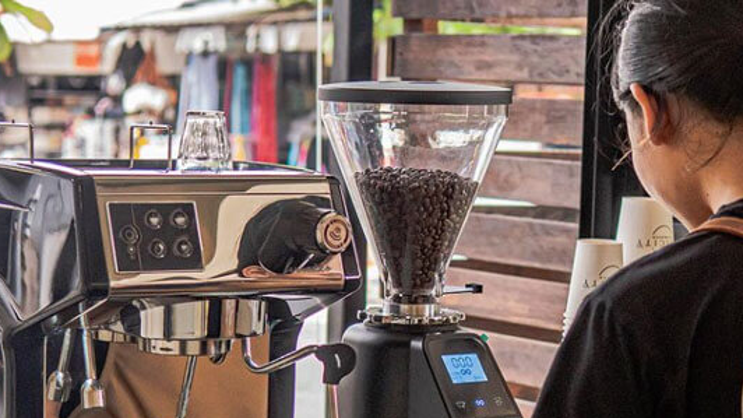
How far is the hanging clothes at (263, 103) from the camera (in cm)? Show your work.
Edge pixels: (262, 57), (264, 162)
True size ≈ 28.2 cm
Size in the image = sqrt((264 - 262)^2 + (162 - 57)^2) = 105 px
Focal length ≈ 1410 px
Depth = focal length * true size / size in the image = 1410 * 28.2 / 105 = 378.7 cm
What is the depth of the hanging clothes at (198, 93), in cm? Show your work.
Edge pixels: (187, 55), (182, 132)
True size ≈ 20.4 cm
Size in the image = sqrt((187 - 182)^2 + (132 - 55)^2) = 77 px
Depth = focal length * true size / size in the image = 1410 * 20.4 / 77 = 373.6 cm
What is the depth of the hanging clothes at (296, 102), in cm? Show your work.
Edge pixels: (300, 52), (291, 164)
True size ≈ 29.9 cm
Size in the image = sqrt((300 - 291)^2 + (164 - 52)^2) = 112 px
Depth = focal length * true size / size in the image = 1410 * 29.9 / 112 = 376.4 cm
